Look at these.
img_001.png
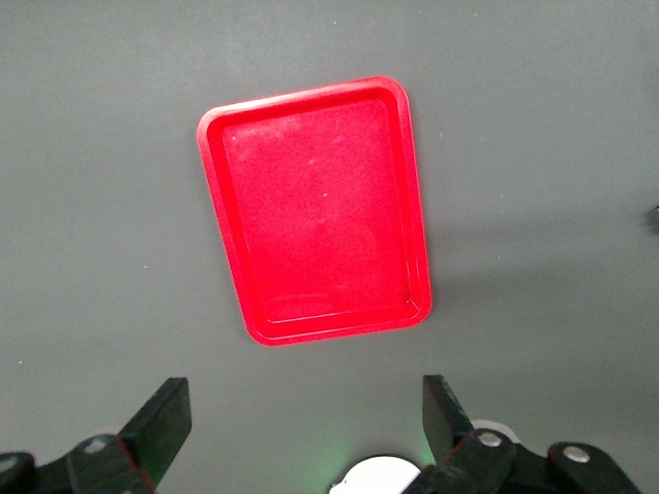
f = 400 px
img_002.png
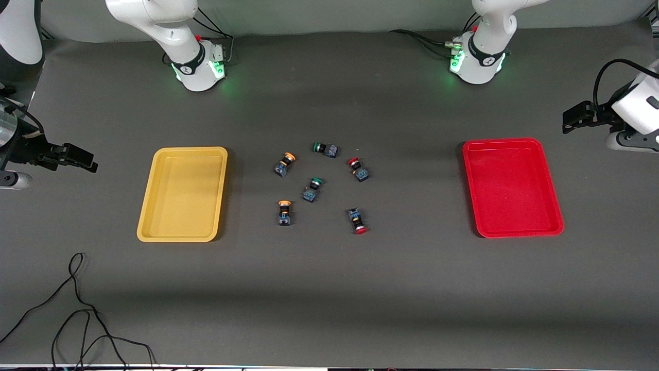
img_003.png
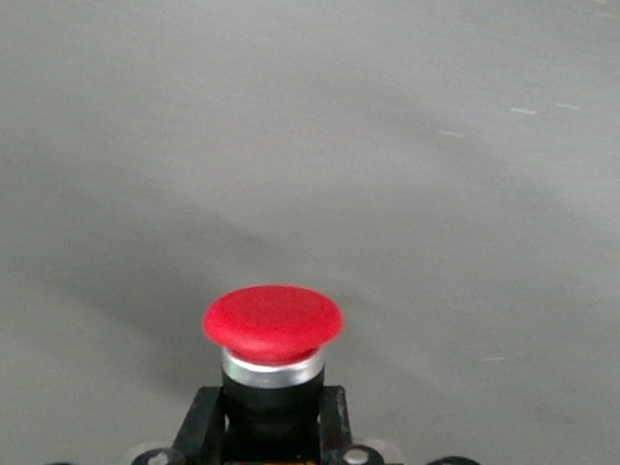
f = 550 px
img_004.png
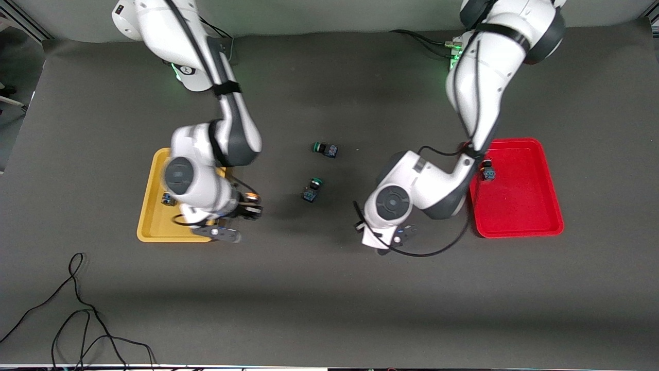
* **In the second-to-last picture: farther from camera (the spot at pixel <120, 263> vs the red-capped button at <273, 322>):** The spot at pixel <120, 263>
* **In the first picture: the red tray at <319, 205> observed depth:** 21.4 inches
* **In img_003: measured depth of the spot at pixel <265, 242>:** 8.3 inches
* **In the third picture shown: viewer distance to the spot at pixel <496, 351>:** 8.4 inches
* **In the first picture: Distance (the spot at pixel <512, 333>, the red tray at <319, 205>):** 13.5 inches
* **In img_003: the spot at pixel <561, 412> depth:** 8.7 inches
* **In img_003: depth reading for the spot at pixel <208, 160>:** 8.0 inches
